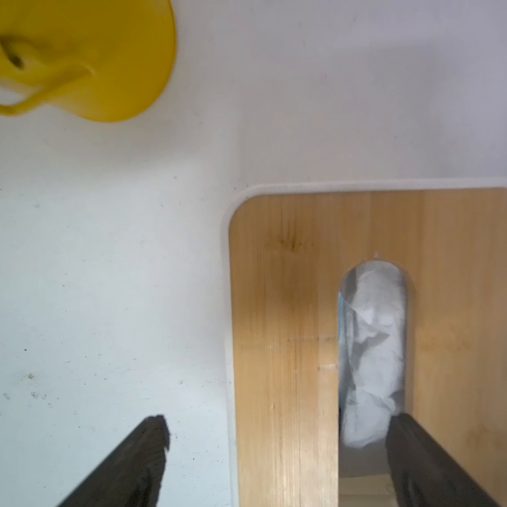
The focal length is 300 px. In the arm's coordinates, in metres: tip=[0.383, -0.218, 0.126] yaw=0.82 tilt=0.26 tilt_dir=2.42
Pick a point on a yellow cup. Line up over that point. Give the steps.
Yellow cup: at (86, 56)
Where the gripper would land: (280, 382)
Offset right in the picture ~ -0.071 m
Offset up in the picture ~ 0.117 m
Picture right, in the arm's axes = (cos(yaw), sin(yaw)) = (cos(0.82), sin(0.82)) = (0.682, 0.731)
Picture up, in the arm's axes = (-sin(yaw), cos(yaw)) = (-0.731, 0.682)
Move = offset right * picture right + offset up * picture up = -0.071 * (0.682, 0.731) + 0.117 * (-0.731, 0.682) = (-0.134, 0.028) m
Goal = tip + move = (0.383, -0.218) + (-0.134, 0.028) = (0.249, -0.190) m
Distance to move = sqrt((-0.134)**2 + 0.028**2) = 0.137 m
Lined up before moving (within 0.02 m)? 0.137 >= 0.02, so no
